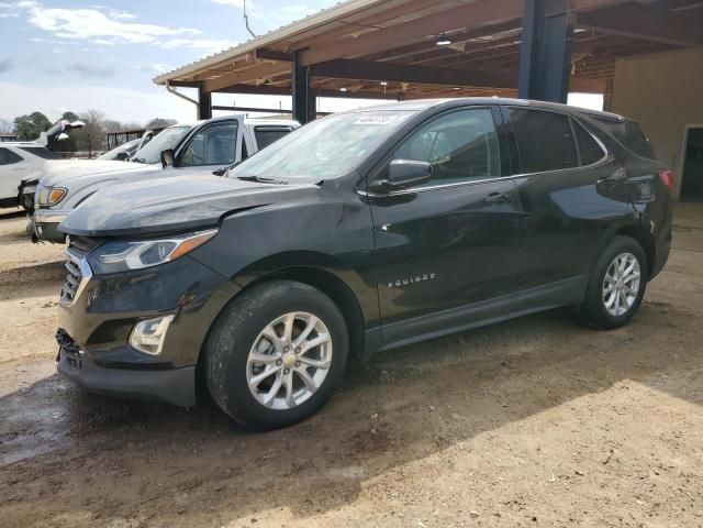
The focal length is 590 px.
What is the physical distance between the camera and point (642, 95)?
51.4 feet

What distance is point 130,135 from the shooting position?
2520 cm

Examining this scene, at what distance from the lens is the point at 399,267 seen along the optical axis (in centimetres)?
350

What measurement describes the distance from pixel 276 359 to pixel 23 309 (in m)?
3.92

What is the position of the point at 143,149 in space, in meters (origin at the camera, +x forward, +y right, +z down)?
(9.11, -3.24, -1.79)

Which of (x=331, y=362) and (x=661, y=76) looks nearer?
(x=331, y=362)

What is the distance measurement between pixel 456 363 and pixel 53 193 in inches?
217

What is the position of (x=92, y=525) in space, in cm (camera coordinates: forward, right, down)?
(247, -109, 110)

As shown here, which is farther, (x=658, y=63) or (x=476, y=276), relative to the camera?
(x=658, y=63)

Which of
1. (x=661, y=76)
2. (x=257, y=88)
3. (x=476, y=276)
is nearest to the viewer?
(x=476, y=276)

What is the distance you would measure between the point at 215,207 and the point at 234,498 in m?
1.43

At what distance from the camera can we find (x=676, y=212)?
1342 cm

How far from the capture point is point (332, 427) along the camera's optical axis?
329 centimetres

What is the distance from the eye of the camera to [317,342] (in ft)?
10.7

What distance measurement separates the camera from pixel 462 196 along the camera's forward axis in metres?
3.80

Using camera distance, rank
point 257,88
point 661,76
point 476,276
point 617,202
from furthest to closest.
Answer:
point 257,88, point 661,76, point 617,202, point 476,276

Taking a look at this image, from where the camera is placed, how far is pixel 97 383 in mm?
2967

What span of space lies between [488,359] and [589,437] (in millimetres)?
1171

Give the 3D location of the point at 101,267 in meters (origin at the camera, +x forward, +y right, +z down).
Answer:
(2.95, -1.26, 0.02)

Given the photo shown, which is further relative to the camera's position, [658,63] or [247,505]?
[658,63]

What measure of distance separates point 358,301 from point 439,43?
8593 millimetres

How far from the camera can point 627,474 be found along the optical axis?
284 centimetres

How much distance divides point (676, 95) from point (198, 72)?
12.7 meters
